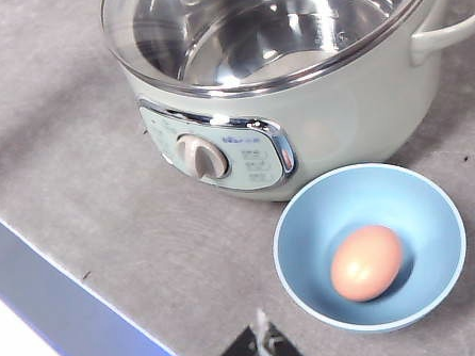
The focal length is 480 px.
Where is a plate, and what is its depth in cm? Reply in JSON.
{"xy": [306, 229], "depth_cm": 35.0}
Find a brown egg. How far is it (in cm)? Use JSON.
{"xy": [366, 262], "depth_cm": 32.0}
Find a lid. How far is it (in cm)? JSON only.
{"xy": [265, 31], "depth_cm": 44.2}
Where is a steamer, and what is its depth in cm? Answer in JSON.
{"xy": [360, 107], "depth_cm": 31.1}
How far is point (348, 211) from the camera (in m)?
0.360
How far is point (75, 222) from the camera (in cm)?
44.8
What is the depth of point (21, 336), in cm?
40.5
